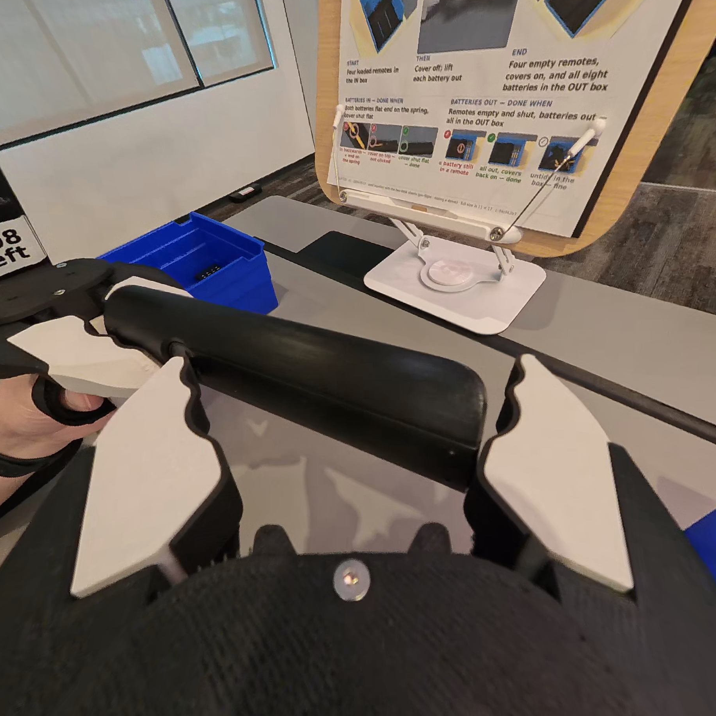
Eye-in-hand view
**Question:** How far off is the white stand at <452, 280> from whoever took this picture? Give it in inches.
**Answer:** 17.7 inches

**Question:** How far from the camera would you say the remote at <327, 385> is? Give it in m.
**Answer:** 0.099 meters

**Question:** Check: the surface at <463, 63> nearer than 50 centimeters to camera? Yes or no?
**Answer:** Yes

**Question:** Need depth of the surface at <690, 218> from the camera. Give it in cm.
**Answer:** 168.2 centimeters

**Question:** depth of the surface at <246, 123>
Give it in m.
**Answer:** 2.718 meters

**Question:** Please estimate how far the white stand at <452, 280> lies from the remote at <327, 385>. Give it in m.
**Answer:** 0.398 meters

